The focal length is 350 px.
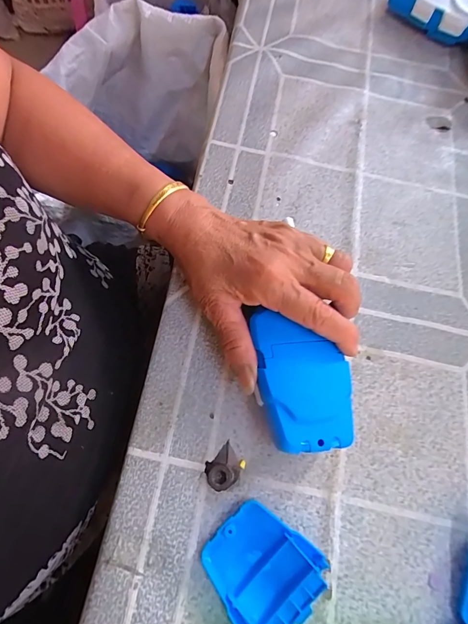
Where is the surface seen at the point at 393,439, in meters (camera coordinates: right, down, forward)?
(0.109, 0.087, 0.257)

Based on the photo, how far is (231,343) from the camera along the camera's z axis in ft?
0.766

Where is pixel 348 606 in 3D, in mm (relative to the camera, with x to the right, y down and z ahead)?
(67, 176, 227)

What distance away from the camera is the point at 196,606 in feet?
0.718

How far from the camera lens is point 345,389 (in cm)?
23.2

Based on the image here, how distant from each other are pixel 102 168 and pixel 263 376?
191 mm

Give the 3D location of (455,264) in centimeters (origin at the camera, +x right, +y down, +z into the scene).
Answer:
(17.9, -4.0, 29.8)

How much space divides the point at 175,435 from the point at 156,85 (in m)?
0.473

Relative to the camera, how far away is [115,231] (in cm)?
44.8

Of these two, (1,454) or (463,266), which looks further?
(463,266)

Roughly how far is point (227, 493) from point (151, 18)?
50.8 cm

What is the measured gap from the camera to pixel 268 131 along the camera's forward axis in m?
0.323

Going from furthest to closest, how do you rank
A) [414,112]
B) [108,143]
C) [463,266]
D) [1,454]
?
1. [414,112]
2. [463,266]
3. [108,143]
4. [1,454]

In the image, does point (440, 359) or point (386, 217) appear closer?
point (440, 359)

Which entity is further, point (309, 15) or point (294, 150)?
point (309, 15)

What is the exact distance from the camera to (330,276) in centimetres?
22.6

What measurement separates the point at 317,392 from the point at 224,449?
0.246 feet

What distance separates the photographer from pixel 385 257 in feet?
0.973

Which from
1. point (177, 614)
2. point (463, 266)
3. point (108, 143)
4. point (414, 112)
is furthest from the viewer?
point (414, 112)

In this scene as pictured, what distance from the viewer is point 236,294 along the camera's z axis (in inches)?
9.22

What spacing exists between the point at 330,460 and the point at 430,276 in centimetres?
16.5

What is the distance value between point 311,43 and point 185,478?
413mm

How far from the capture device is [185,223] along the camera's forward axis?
0.790ft
